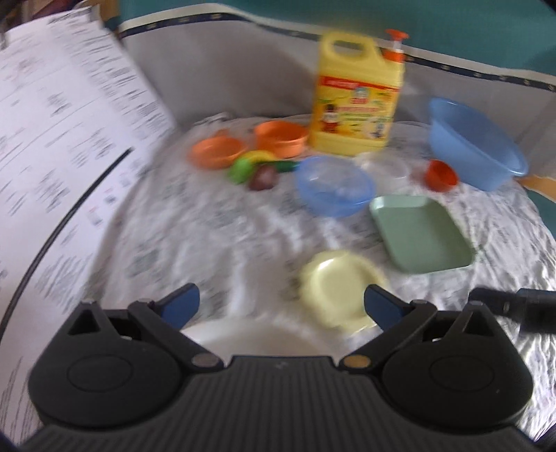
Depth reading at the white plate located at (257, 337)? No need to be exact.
Maybe 212 mm.
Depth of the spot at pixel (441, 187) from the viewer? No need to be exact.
About 389 mm from the camera.
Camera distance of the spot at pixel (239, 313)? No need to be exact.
The depth is 241 mm.
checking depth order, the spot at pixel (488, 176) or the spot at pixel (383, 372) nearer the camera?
the spot at pixel (383, 372)
